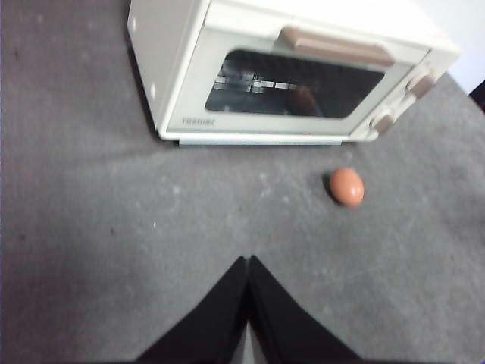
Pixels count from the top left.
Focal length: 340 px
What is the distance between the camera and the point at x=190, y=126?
15.6 inches
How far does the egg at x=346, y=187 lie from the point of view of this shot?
19.0 inches
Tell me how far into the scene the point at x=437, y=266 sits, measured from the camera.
19.8 inches
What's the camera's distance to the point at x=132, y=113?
17.1 inches
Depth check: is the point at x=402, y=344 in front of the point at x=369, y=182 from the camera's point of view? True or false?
True
